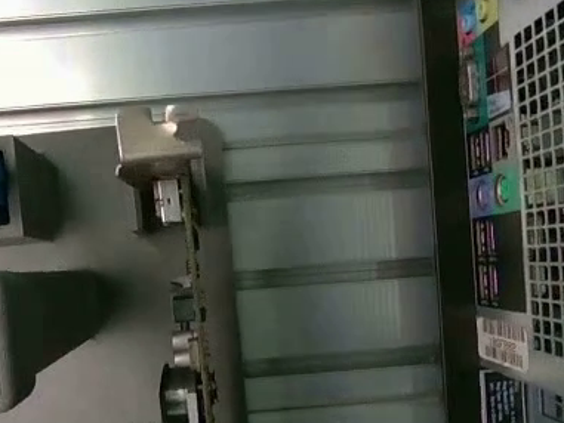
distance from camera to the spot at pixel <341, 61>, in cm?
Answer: 27.0 cm
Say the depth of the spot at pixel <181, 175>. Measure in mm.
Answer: 168 mm
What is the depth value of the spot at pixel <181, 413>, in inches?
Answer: 6.8 in
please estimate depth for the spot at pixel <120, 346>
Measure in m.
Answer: 0.244 m
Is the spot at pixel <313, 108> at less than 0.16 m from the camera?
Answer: No
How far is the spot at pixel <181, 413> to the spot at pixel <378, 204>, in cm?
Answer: 13.6 cm
